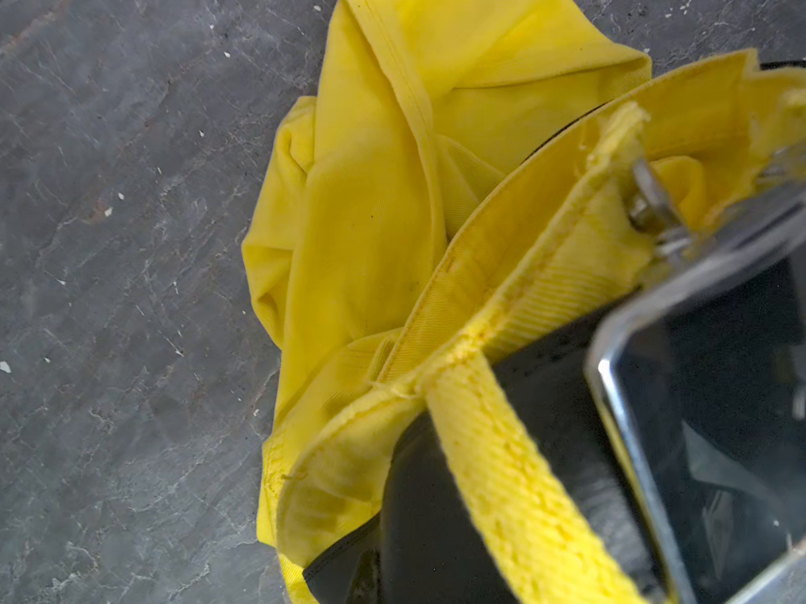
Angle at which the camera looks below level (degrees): 80°
